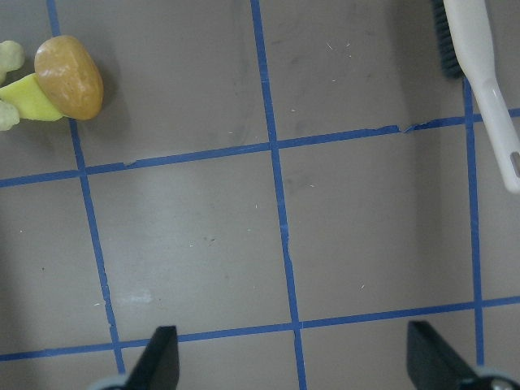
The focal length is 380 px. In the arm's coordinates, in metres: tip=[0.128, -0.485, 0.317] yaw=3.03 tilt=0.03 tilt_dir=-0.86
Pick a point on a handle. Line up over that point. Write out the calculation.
Handle: pixel (502, 134)
Going straight down, the gripper lands at: (279, 221)
Gap right in the picture ≈ 0.227 m
Gap up in the picture ≈ 0.098 m
Picture right, in the arm's axes = (cos(yaw), sin(yaw)) = (cos(3.03), sin(3.03)) = (-0.994, 0.111)
Picture up, in the arm's axes = (-sin(yaw), cos(yaw)) = (-0.111, -0.994)
Move = gap right · picture right + gap up · picture up = 0.227 · (-0.994, 0.111) + 0.098 · (-0.111, -0.994) = (-0.237, -0.072) m
Goal = tip + move = (0.128, -0.485) + (-0.237, -0.072) = (-0.109, -0.557) m
Length of the move = √((-0.237)² + (-0.072)²) = 0.248 m
Lined up to begin with (within 0.02 m)? 0.248 ≥ 0.02, so no
